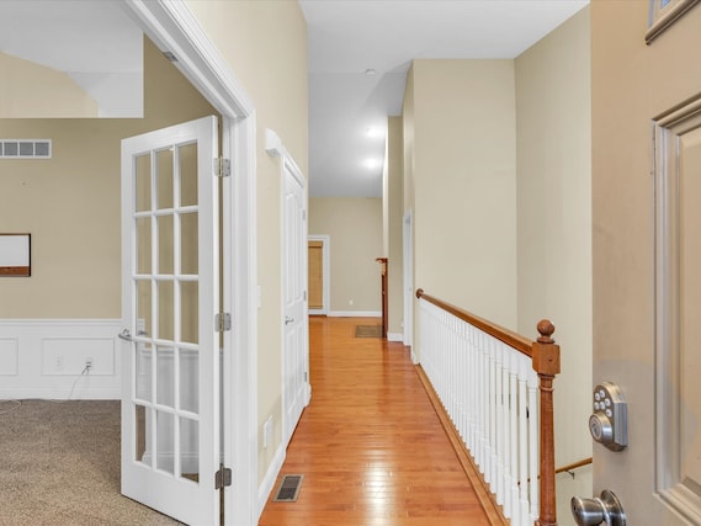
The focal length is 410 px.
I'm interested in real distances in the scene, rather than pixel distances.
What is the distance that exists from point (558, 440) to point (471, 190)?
285 cm

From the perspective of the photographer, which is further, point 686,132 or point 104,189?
point 104,189

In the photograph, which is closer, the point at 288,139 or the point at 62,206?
the point at 288,139

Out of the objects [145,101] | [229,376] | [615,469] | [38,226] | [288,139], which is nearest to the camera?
[615,469]

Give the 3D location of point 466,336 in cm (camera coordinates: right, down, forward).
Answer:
(74, 47, 258)

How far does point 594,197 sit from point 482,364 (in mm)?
1713

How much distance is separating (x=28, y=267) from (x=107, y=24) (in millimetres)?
2370

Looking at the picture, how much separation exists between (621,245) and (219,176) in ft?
5.55

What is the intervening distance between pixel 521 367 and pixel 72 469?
2.70 meters

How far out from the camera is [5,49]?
438 centimetres

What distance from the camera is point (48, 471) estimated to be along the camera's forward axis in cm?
251

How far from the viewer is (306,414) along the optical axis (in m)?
3.44

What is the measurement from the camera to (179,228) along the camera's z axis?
1981mm

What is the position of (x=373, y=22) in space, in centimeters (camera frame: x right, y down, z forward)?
(23, -238, 401)

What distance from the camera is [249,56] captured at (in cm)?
200

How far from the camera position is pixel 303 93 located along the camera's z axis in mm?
3739

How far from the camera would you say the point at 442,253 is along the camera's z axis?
4840 mm

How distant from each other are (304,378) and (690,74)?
345 cm

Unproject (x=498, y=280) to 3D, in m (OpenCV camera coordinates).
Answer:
(1.77, 0.21, 4.83)

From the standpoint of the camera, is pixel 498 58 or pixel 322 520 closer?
pixel 322 520

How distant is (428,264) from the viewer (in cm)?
484

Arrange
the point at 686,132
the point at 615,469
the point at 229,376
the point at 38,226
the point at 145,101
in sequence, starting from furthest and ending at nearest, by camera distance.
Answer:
the point at 38,226
the point at 145,101
the point at 229,376
the point at 615,469
the point at 686,132

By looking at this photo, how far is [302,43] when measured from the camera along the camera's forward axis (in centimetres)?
371
